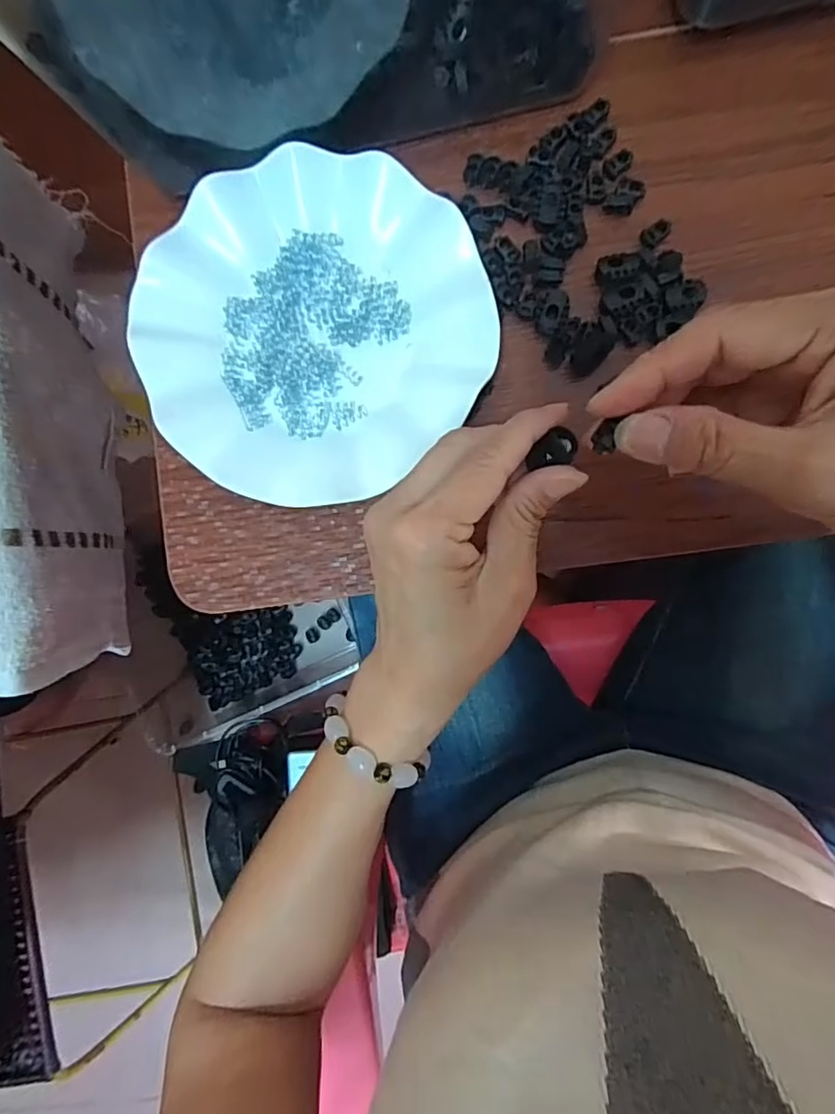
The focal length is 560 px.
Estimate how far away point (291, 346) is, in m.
0.285
